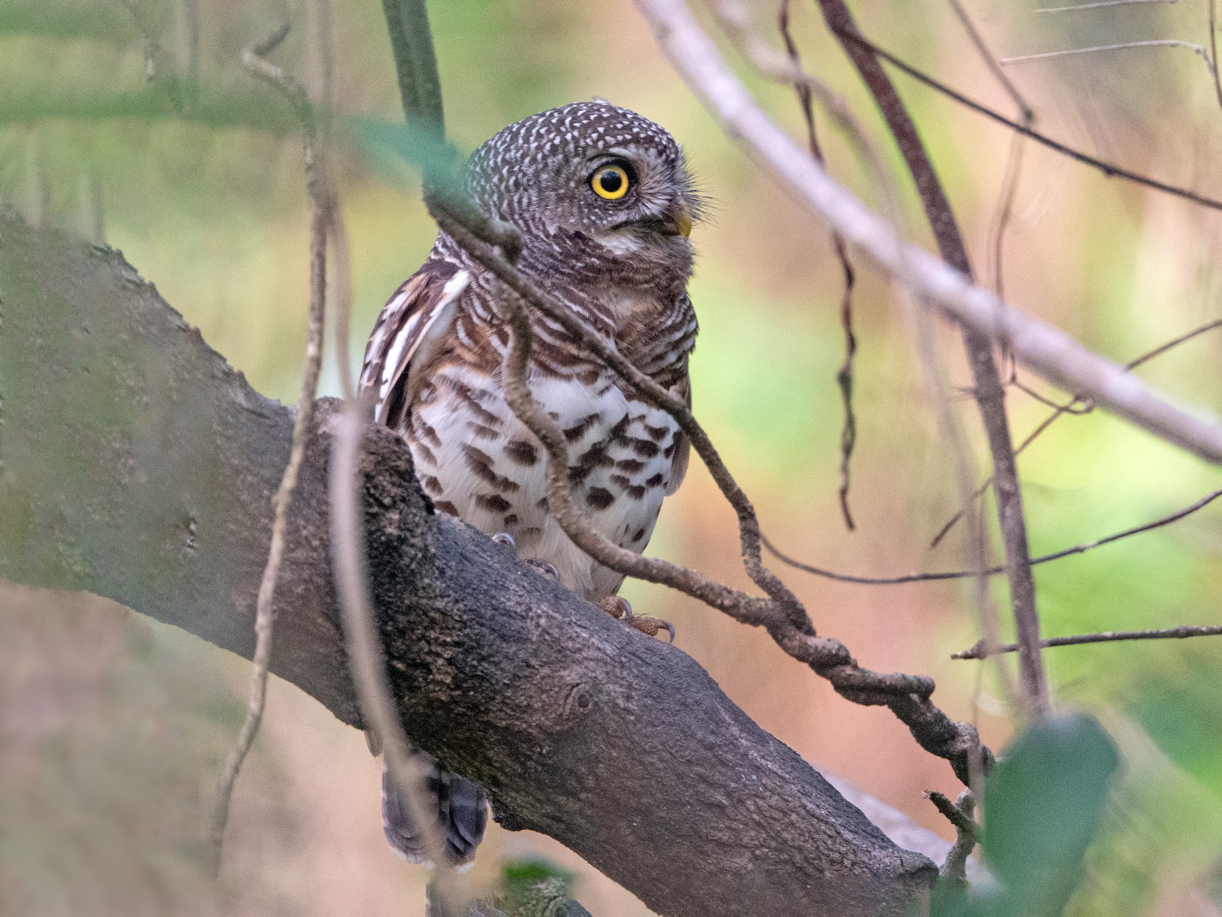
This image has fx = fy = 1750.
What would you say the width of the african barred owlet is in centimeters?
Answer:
Approx. 7.6 cm.
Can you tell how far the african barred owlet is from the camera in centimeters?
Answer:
Approx. 40.1 cm.
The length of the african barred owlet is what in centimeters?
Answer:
Approx. 18.5 cm.
